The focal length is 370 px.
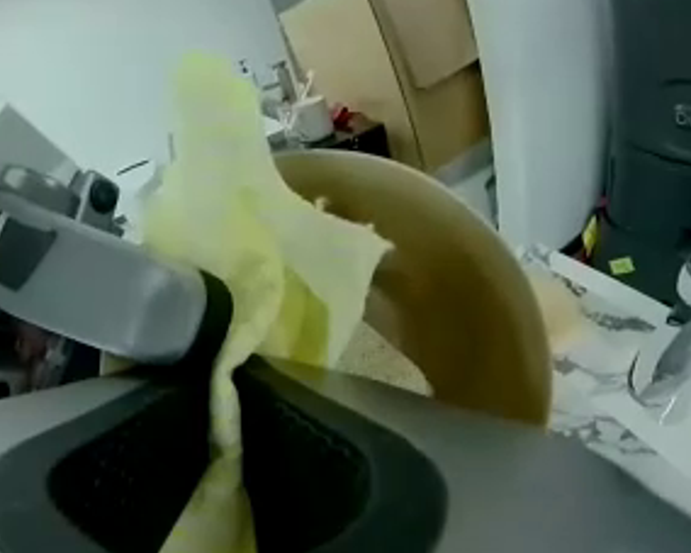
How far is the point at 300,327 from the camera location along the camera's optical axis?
0.121 meters

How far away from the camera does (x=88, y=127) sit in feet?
7.767

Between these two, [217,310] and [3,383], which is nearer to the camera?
[217,310]

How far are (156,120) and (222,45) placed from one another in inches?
35.05

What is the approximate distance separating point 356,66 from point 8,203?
860mm

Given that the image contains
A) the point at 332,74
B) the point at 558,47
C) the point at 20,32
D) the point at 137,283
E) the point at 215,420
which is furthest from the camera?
the point at 20,32

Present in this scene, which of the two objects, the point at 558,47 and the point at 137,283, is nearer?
the point at 137,283

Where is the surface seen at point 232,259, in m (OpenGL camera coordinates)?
(-0.033, 0.004, -0.107)

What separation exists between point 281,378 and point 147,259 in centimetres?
4.8

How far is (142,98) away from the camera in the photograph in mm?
2471

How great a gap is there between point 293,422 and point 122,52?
331.0cm

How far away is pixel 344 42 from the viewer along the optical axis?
0.762 metres

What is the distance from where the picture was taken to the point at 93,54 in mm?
2119

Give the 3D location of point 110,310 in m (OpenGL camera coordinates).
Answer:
(-0.052, -0.010, -0.074)

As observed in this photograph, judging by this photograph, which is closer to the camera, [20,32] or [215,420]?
[215,420]

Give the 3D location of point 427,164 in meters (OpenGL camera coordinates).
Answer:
(0.197, 0.250, -0.849)

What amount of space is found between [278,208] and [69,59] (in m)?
3.355

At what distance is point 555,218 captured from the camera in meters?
0.939

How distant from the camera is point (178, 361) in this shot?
7.9 centimetres

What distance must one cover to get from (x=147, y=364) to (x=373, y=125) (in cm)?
83.5

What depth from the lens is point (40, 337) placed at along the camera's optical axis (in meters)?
0.130

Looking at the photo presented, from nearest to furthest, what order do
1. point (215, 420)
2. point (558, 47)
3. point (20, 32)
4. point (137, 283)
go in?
1. point (137, 283)
2. point (215, 420)
3. point (558, 47)
4. point (20, 32)

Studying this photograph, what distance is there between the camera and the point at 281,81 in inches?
42.76
